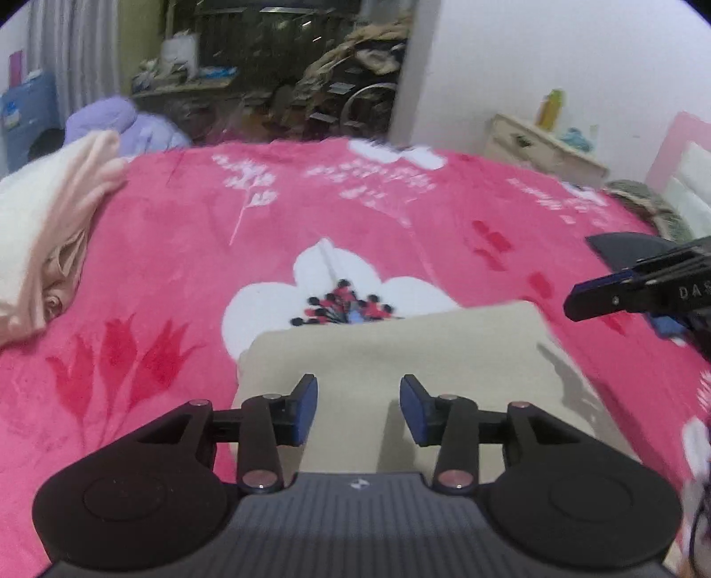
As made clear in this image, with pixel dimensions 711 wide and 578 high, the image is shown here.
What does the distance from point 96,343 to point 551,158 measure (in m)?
1.591

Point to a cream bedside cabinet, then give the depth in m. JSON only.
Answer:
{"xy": [542, 147], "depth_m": 1.211}

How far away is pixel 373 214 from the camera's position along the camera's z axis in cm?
41.6

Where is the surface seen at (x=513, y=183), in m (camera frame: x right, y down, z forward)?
(0.340, -0.266, 0.636)

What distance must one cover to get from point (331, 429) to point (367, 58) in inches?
78.65

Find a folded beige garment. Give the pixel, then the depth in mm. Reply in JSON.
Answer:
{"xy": [400, 351], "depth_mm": 184}

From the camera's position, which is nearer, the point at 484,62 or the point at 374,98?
the point at 484,62

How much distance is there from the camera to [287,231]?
36.3cm

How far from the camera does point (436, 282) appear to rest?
34.4 cm

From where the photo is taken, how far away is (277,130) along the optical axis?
1.932 metres

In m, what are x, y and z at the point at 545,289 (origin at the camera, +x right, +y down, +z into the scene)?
(0.240, -0.021, 0.379)

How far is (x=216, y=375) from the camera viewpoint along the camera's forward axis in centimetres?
22.3

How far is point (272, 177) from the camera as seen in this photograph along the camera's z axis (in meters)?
0.451

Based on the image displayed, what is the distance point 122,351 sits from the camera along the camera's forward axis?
0.212m

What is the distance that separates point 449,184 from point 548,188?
1.164 feet

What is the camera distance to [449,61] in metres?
1.249

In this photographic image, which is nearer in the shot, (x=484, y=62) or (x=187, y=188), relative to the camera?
(x=187, y=188)

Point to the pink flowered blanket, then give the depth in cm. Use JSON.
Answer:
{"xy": [178, 249], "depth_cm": 31.1}

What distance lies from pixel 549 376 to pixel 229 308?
26.2cm

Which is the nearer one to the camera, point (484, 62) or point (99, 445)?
point (99, 445)
